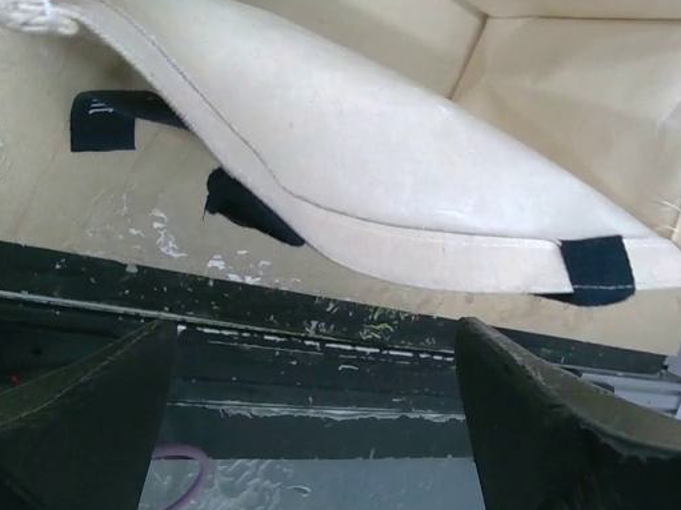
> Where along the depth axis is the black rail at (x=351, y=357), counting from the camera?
approximately 0.464 metres
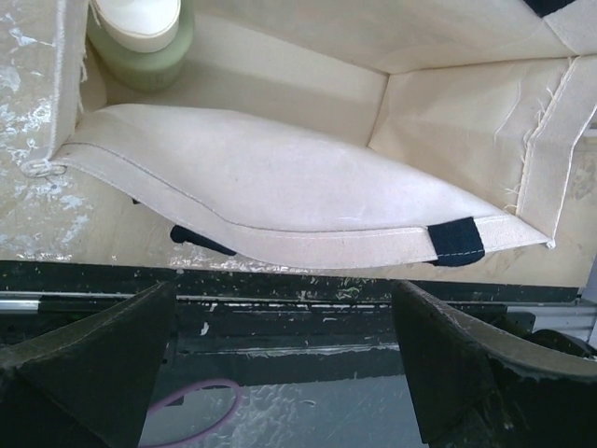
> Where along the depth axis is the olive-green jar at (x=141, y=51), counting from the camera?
approximately 0.229 metres
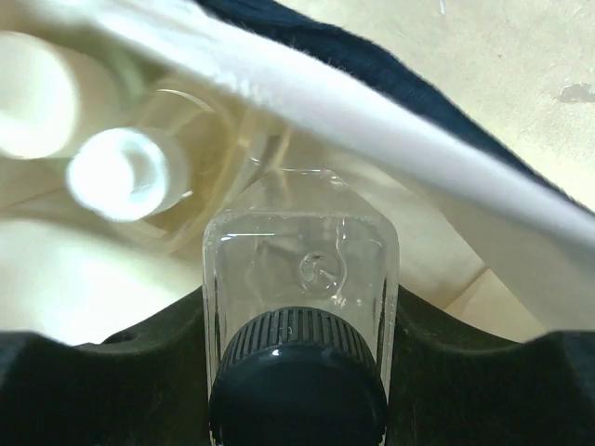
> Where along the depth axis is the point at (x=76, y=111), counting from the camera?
approximately 0.138 metres
